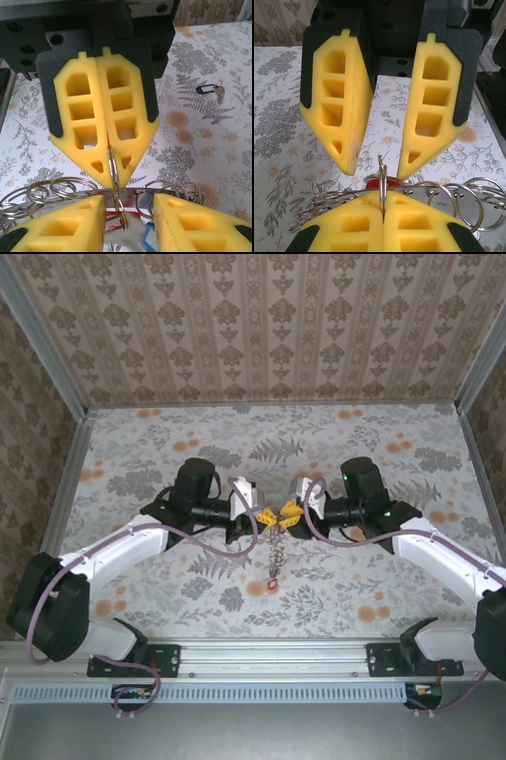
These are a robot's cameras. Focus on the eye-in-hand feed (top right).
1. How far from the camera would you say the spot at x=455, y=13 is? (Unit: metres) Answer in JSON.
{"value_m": 0.083}
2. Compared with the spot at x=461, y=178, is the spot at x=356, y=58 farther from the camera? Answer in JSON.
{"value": false}
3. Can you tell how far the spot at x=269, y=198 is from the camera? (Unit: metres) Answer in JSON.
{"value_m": 0.291}
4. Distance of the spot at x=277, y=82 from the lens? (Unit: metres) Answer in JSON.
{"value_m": 0.489}
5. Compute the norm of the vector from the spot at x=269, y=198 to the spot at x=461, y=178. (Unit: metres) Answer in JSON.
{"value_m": 0.283}
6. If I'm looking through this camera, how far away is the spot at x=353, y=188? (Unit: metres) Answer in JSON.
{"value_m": 0.300}
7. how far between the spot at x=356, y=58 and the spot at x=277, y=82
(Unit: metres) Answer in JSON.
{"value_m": 0.469}
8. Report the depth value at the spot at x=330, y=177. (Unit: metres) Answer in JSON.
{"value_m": 0.313}
